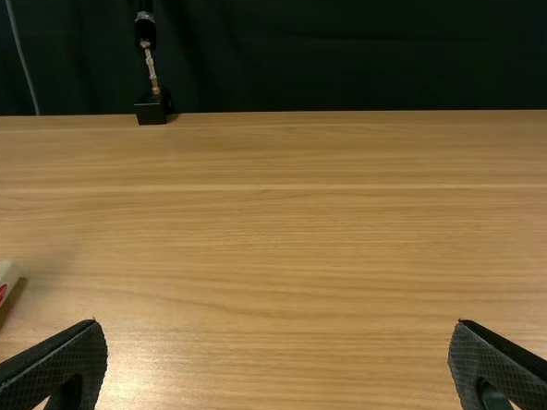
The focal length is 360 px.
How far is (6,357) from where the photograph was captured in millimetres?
251

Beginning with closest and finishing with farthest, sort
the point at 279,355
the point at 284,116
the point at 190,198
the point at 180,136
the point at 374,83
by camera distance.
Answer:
the point at 279,355
the point at 190,198
the point at 180,136
the point at 284,116
the point at 374,83

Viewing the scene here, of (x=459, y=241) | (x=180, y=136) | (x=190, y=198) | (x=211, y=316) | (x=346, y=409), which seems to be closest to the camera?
(x=346, y=409)

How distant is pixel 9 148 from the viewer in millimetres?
532

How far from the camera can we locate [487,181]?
1.351ft

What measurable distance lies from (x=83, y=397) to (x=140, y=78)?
0.721 metres

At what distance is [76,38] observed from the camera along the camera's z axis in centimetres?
67.8

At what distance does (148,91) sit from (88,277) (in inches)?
15.76

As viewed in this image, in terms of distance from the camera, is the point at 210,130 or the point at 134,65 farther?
the point at 134,65

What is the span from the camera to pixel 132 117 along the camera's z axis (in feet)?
1.991

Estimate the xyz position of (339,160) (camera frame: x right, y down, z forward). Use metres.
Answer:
(0.085, -0.058, 0.465)

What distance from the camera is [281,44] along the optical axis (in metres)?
0.644

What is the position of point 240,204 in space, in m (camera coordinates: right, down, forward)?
(-0.036, 0.000, 0.392)

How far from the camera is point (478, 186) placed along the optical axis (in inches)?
15.89

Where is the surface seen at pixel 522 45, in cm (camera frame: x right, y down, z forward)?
(42.0, -27.0, 59.9)

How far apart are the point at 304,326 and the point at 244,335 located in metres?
0.045

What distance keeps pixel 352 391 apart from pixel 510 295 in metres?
0.156

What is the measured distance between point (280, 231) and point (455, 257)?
0.528ft

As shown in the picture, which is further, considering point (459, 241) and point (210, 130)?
point (210, 130)

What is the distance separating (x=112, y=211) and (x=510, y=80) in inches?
26.85

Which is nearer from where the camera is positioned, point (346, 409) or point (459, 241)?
point (346, 409)

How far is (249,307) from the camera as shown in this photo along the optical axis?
28.0 cm

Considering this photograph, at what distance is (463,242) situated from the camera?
331 millimetres
